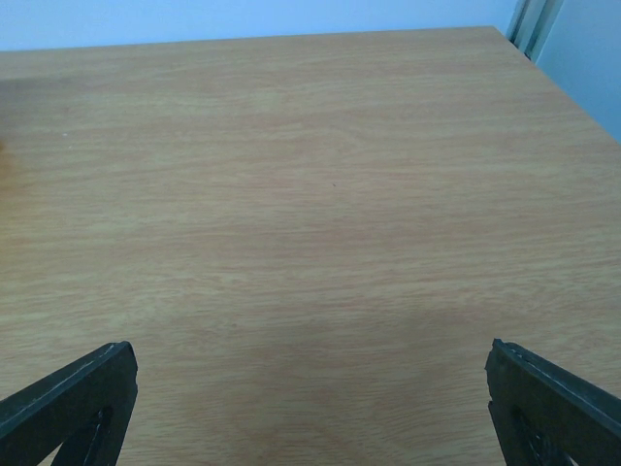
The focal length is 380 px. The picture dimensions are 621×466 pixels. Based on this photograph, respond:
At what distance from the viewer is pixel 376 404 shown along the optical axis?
0.15 meters

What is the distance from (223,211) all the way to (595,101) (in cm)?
33.0

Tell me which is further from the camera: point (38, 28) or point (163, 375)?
point (38, 28)

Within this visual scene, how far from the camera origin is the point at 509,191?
0.23m

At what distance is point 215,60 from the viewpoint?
0.36 m

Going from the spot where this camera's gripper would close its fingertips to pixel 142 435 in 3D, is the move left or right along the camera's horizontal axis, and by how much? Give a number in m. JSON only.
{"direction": "left", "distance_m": 0.064}

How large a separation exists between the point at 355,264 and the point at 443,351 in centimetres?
5.9

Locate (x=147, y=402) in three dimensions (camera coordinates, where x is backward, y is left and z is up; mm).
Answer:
(-154, 65, -70)

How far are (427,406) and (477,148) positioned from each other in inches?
7.29

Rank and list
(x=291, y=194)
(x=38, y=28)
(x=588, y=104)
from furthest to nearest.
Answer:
(x=38, y=28), (x=588, y=104), (x=291, y=194)

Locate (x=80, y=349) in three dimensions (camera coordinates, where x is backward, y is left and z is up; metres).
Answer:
(-0.169, 0.102, -0.053)

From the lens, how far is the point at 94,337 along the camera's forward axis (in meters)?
0.17

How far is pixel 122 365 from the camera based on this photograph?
0.293ft

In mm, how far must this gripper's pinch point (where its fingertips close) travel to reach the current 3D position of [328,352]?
75

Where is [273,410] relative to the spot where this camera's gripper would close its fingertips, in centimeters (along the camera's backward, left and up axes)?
(-5.6, 1.4, -3.8)

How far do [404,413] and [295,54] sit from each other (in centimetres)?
32.8

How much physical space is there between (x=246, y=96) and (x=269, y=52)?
84 mm

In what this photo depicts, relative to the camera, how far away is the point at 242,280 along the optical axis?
0.635 ft

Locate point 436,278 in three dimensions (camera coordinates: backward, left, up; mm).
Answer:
(-193, -65, -24)

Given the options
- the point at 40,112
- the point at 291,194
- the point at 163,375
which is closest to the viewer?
the point at 163,375

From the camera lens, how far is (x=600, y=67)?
1.057ft

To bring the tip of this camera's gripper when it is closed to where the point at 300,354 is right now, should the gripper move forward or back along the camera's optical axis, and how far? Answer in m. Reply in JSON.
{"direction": "forward", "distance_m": 0.071}

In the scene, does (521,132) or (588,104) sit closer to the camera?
(521,132)

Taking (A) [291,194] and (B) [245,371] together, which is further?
(A) [291,194]

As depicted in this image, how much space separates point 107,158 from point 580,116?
35.1 centimetres

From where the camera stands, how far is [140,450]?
14.2cm

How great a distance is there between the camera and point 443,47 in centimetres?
37.6
